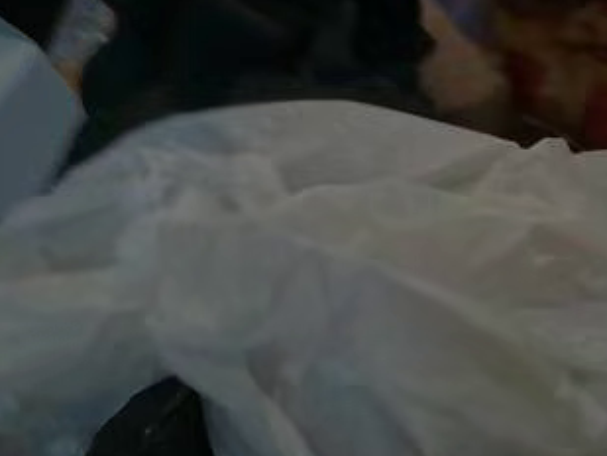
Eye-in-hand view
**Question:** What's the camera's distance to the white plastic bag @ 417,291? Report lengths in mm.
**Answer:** Roughly 86 mm from the viewpoint.

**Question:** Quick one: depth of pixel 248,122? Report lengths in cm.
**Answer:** I'd say 13.1 cm.

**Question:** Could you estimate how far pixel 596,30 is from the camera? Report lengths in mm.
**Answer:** Around 215 mm.

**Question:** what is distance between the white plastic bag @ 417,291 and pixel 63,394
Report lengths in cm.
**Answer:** About 4.5 cm, straight-line.

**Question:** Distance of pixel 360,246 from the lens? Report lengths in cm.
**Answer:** Roughly 9.2 cm.

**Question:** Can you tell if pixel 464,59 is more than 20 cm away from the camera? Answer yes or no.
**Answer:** Yes

